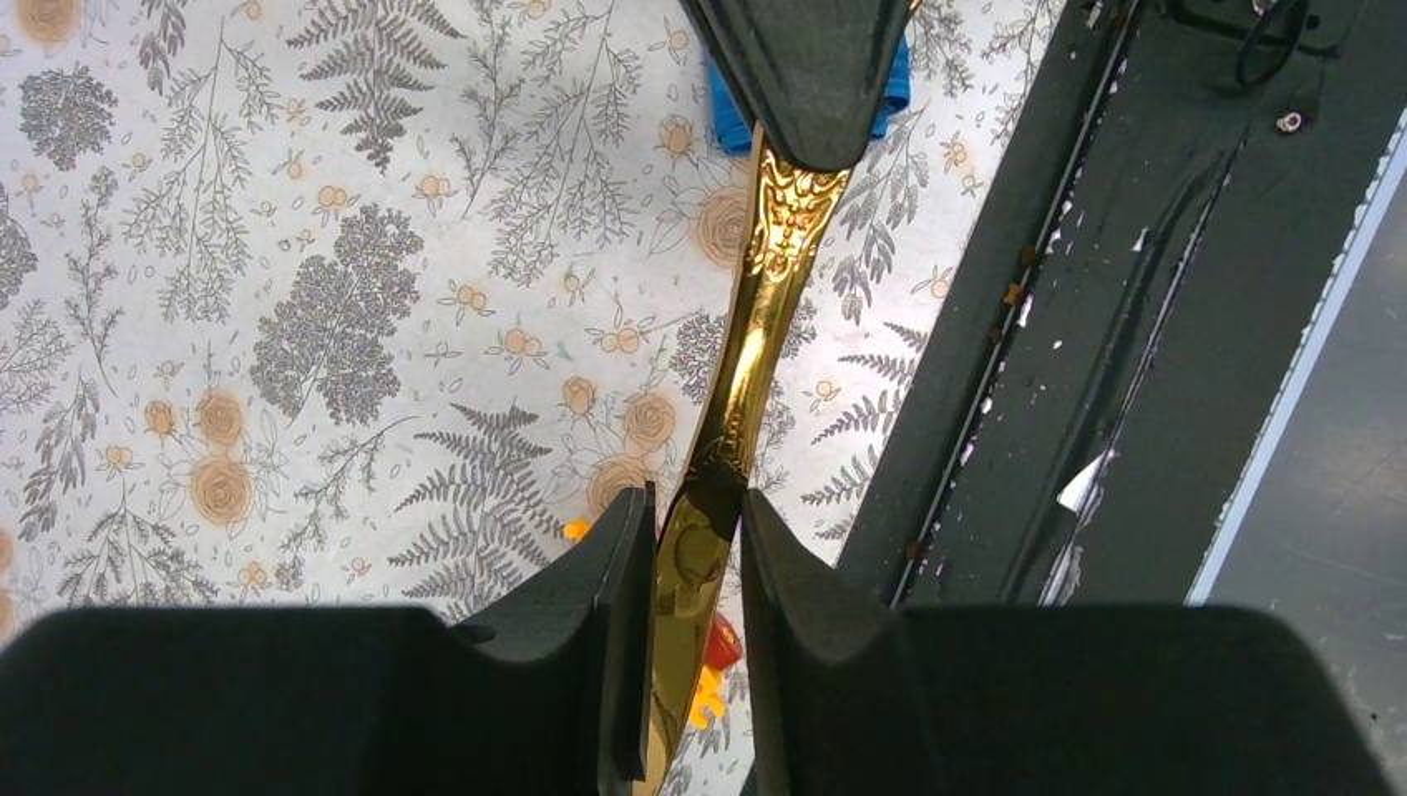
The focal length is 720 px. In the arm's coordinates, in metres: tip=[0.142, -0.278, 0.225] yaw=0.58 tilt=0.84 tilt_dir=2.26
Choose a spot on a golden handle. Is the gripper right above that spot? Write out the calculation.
Golden handle: at (793, 199)
Spot straight below the gripper: (696, 495)
Offset right in the image ≈ 0.021 m
Offset up in the image ≈ 0.053 m
Image right, in the arm's axes = (cos(yaw), sin(yaw)) = (cos(0.58), sin(0.58)) = (0.836, 0.548)
Image up, in the arm's axes = (-sin(yaw), cos(yaw)) = (-0.548, 0.836)
Move = offset right * image right + offset up * image up = 0.021 * (0.836, 0.548) + 0.053 * (-0.548, 0.836) = (-0.011, 0.056) m
Target = tip + move = (0.142, -0.278) + (-0.011, 0.056) = (0.131, -0.222) m
Length of the move = sqrt((-0.011)^2 + 0.056^2) = 0.057 m
Lined up (within 0.02 m)? 0.057 >= 0.02, so no
